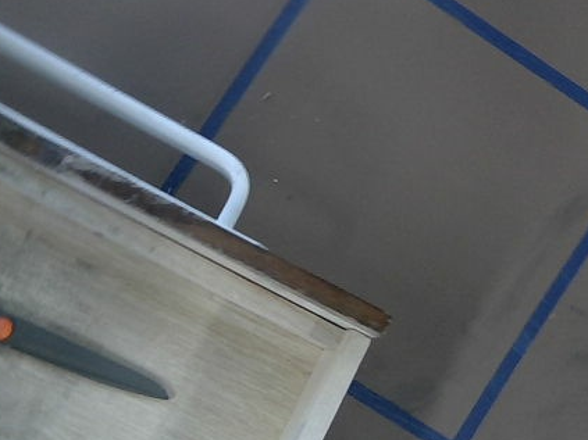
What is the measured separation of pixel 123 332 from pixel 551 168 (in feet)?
0.92

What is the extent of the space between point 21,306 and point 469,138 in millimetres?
277

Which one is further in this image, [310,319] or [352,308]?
[310,319]

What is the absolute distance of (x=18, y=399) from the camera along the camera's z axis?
0.29 metres

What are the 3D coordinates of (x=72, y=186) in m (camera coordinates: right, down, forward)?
(-0.090, -0.014, 0.269)

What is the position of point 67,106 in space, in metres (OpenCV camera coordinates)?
(-0.140, -0.071, 0.409)

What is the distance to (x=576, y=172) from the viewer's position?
1.347 feet

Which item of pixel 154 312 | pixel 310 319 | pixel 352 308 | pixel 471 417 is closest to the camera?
pixel 352 308

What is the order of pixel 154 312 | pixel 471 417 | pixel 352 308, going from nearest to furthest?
pixel 352 308 < pixel 154 312 < pixel 471 417

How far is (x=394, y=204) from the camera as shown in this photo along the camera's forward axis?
1.341ft

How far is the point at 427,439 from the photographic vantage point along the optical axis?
15.93 inches

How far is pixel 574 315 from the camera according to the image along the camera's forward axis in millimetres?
408

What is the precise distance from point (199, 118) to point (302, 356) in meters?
0.18

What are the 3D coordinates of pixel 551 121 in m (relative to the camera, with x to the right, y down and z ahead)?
(0.165, -0.063, 0.411)

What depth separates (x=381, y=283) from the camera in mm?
407

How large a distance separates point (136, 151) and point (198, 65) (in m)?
0.07

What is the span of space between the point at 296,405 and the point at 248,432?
0.03 m

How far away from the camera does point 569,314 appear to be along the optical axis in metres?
0.41

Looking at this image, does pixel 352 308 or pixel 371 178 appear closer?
pixel 352 308

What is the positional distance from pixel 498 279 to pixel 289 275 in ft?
0.68

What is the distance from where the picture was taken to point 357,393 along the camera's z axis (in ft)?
1.33

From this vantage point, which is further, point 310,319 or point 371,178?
point 371,178

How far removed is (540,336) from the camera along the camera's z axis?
1.337 ft
